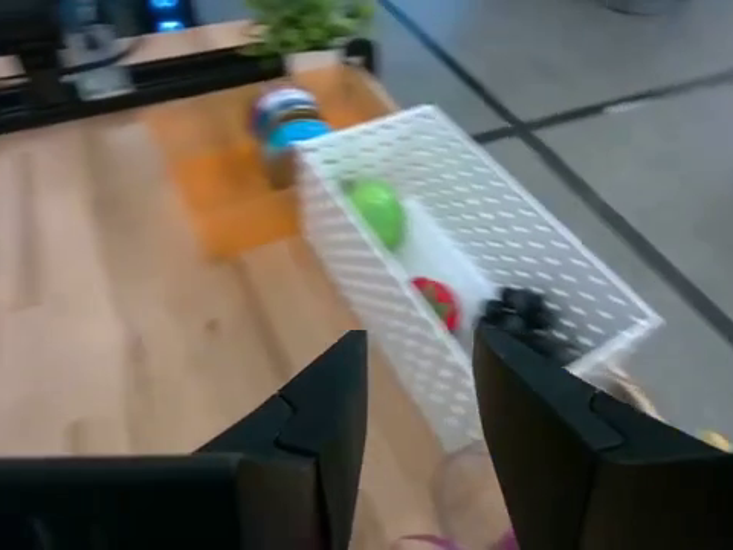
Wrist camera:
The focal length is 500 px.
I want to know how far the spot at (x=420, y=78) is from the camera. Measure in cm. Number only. 232.7
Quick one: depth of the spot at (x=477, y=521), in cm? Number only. 36.2
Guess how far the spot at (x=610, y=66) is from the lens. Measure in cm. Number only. 248.5
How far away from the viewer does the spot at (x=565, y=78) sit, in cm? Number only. 239.1
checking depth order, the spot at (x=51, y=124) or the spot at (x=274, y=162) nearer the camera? spot at (x=274, y=162)
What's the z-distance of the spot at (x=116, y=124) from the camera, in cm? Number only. 63.1
